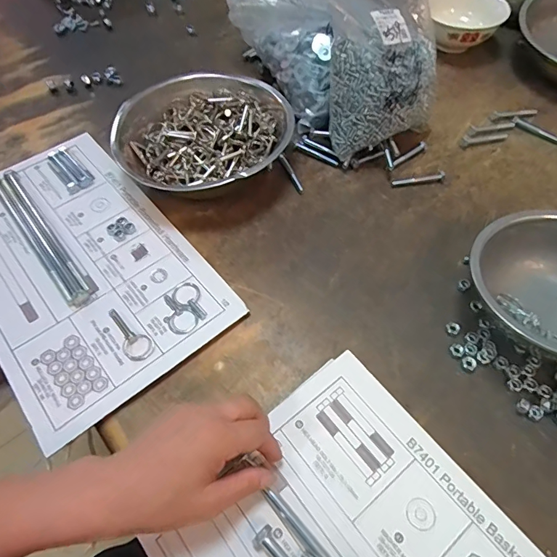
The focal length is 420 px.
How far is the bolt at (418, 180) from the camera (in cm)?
54.0
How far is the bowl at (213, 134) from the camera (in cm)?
54.9
